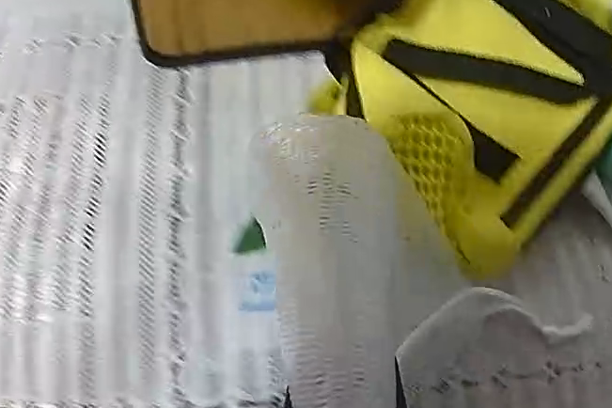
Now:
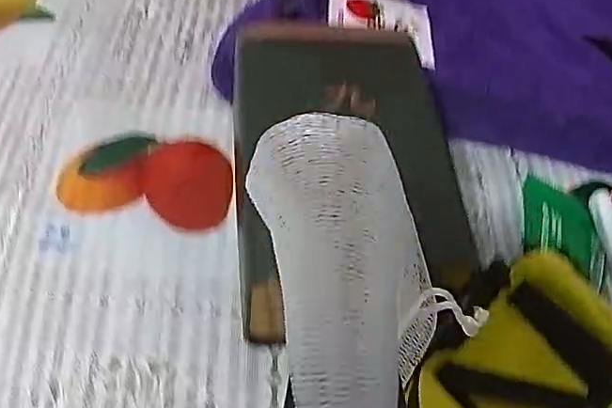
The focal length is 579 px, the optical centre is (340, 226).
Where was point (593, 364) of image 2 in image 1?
[584, 45]
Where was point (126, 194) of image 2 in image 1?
out of view
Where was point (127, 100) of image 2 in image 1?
out of view
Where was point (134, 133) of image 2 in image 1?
out of view
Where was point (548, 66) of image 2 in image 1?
out of view
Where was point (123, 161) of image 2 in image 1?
out of view
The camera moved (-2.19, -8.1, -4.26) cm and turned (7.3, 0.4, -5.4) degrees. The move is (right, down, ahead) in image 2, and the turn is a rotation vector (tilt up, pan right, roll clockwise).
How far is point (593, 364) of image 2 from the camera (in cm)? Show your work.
In image 1: (584, 45)
Lens distortion: too large to triangulate
Depth by eye: about 20.8 cm
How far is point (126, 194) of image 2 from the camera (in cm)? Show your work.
In image 1: out of view, so can't triangulate
Depth by eye: about 24.8 cm
